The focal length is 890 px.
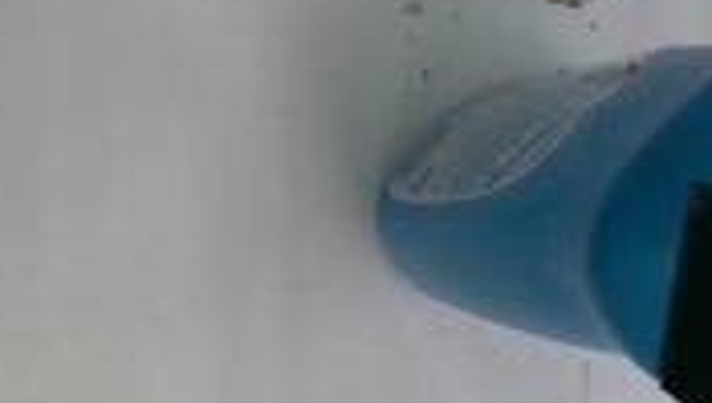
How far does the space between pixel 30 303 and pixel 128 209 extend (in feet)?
0.149

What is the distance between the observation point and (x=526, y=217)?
0.605ft

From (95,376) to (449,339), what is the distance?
12.0 cm

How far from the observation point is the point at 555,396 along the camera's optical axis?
32.1cm

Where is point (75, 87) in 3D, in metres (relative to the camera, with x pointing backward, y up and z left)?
(-0.283, 0.038, 0.094)

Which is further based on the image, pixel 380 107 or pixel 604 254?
pixel 380 107

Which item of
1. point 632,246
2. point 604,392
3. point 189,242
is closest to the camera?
point 632,246

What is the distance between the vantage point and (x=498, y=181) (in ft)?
0.682

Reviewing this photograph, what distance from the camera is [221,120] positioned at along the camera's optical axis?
29.3cm

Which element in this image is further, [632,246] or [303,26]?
[303,26]

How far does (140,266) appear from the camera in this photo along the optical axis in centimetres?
29.0

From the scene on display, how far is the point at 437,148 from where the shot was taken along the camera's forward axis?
0.901 feet

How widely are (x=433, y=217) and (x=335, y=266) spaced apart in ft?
0.235

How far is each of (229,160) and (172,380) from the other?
76 mm

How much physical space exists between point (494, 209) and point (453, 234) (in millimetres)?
25

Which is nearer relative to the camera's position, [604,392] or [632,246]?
[632,246]

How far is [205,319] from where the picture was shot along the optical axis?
29.5cm

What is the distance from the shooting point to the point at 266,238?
29.8 centimetres

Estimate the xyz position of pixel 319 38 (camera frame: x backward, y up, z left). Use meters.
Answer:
(-0.299, 0.055, 0.013)

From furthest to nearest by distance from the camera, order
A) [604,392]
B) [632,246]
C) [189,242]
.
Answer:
[604,392], [189,242], [632,246]

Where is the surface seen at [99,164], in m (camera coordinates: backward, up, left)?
(-0.285, 0.012, 0.086)

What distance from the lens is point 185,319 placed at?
294 millimetres

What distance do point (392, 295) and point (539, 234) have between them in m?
0.134
